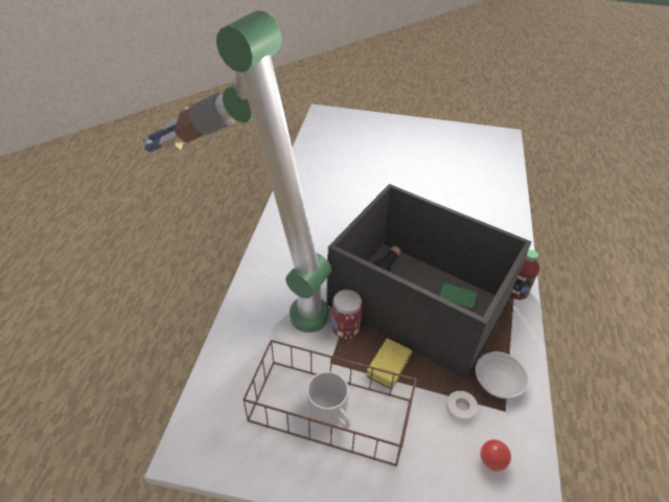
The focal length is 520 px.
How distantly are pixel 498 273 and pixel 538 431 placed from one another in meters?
0.41

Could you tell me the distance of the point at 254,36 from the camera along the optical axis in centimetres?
85.4

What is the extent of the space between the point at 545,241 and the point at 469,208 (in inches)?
37.92

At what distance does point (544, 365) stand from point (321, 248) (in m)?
0.68

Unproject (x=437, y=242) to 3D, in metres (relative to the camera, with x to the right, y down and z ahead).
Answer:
(0.283, -0.024, 1.420)

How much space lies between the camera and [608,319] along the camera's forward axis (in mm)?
2135

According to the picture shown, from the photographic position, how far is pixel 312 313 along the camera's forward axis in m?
1.29

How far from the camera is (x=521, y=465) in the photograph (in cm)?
109.3

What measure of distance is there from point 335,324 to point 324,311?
2.32 inches

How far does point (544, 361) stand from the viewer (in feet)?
4.19

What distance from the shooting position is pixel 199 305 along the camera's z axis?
6.999ft

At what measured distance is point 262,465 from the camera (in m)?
1.08

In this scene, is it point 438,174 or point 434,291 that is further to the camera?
point 438,174

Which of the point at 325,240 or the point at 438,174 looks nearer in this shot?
the point at 325,240

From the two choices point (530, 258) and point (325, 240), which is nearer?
point (530, 258)

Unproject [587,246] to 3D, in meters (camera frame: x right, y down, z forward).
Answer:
(1.199, -0.022, 2.440)

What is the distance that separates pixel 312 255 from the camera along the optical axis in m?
1.17
